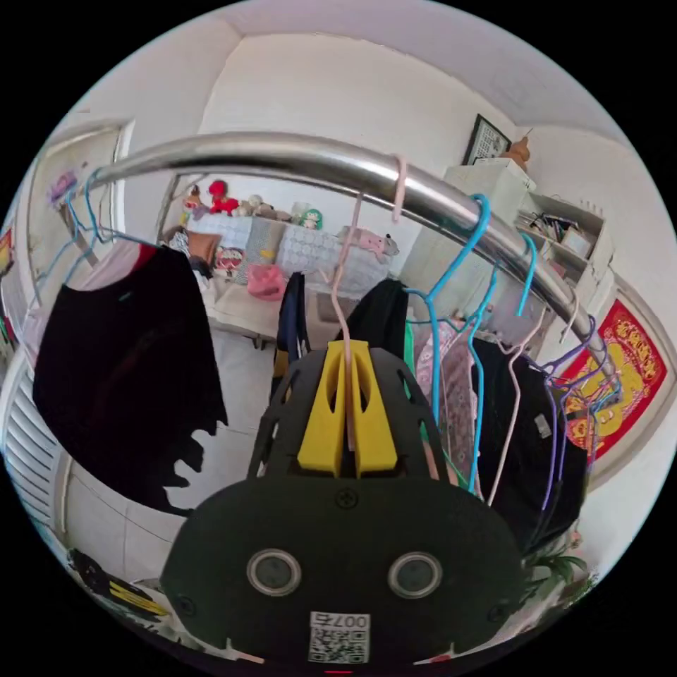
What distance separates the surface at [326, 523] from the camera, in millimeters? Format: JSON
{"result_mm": 39}
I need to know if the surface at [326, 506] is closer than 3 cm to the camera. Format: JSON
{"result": false}
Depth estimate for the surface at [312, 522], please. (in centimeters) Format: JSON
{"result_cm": 3.9}
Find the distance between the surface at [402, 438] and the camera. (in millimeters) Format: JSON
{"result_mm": 64}
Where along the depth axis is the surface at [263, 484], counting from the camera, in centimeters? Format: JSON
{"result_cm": 4.7}
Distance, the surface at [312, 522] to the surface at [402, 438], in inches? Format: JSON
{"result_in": 1.6}
